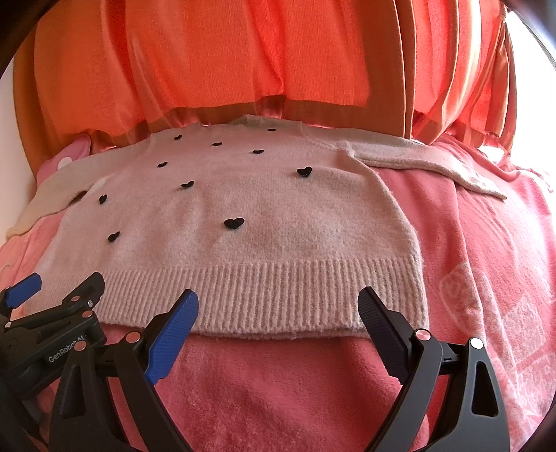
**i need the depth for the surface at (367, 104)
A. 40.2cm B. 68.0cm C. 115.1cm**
A

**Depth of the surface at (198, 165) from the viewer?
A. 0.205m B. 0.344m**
B

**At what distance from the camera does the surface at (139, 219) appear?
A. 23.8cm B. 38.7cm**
A

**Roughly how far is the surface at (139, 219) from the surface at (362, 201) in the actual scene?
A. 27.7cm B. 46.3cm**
A

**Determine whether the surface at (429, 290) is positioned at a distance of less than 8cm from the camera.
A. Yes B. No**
B

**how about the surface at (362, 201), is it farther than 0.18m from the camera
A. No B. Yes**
B

